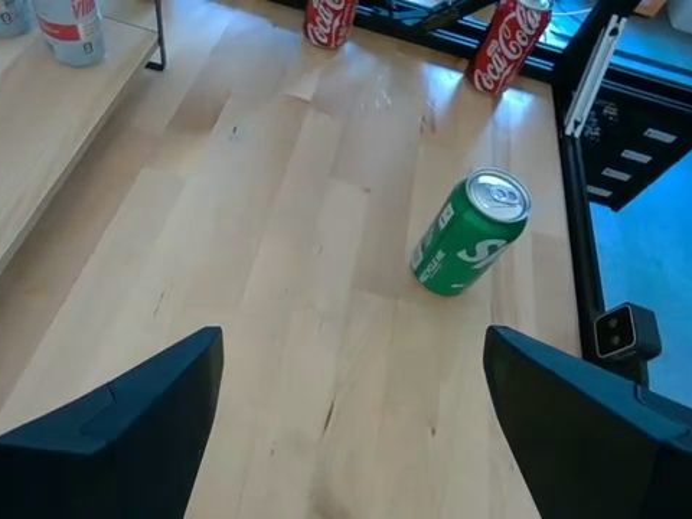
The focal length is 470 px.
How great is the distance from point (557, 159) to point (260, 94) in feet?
1.28

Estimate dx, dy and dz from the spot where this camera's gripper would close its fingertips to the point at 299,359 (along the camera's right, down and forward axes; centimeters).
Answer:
(-4.1, 6.6, 28.7)

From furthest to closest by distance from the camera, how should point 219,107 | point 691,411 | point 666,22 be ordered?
point 666,22
point 219,107
point 691,411

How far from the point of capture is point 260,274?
1.412ft

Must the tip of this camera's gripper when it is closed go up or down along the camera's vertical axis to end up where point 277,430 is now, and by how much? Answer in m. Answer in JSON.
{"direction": "down", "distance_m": 0.114}

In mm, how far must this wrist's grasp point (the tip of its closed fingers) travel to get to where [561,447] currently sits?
47

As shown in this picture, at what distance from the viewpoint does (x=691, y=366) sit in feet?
5.45

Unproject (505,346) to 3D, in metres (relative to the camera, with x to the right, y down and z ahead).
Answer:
(0.032, 0.018, 0.097)

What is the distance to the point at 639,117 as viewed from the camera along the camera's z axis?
29.06 inches

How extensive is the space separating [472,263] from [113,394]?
1.215 ft

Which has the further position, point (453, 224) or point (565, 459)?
point (453, 224)

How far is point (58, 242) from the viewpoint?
397 millimetres

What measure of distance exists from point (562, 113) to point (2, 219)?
69.4 centimetres

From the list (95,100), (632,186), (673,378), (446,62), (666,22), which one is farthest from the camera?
(666,22)

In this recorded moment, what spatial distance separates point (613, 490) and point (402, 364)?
35.4 cm

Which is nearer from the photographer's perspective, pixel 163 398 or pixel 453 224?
pixel 163 398

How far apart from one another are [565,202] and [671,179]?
2025 millimetres

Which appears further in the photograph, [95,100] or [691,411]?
[95,100]

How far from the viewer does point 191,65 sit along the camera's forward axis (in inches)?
22.21

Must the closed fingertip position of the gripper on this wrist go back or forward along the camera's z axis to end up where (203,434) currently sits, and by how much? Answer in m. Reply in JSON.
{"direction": "back", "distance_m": 0.018}

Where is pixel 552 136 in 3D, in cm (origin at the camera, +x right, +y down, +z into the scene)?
(27.8, -16.7, 65.7)

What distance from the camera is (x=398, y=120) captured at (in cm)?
59.7

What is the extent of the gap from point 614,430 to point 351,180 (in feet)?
1.53

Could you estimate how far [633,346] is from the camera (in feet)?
1.39

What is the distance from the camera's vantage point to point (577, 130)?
663 mm

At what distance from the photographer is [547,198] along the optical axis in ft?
1.92

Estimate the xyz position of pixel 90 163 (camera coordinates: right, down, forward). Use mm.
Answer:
(-259, -97, 450)
